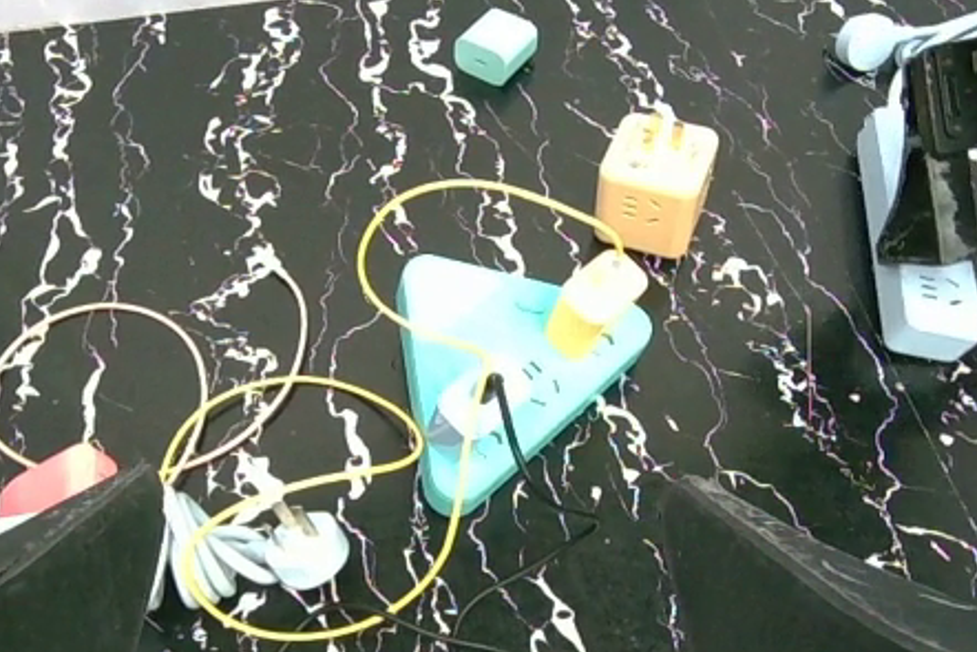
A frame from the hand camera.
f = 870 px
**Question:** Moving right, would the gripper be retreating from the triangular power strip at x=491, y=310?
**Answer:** no

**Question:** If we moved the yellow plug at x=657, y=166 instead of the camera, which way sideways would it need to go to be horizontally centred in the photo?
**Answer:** left

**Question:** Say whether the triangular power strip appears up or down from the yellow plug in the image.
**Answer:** down

